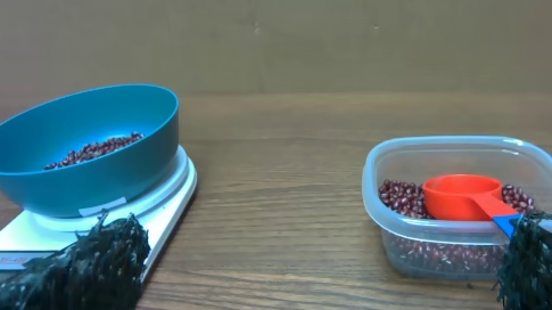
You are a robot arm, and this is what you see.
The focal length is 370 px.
Whether the scoop at pixel 471,197 is to the gripper's right. Write 1 for yes and 0 for no.
=> 1
Is the bowl at pixel 99,114 sitting left or right of the fingertips?
=> Left.
If the gripper moves 10 centimetres in the direction it points, is it still short of the bowl at pixel 99,114, or not? Write 1 for yes and 0 for no.
=> 1
How far forward of the tool tip is the scoop at pixel 471,197, along the tool axis? Round it.
=> Approximately 15 centimetres.
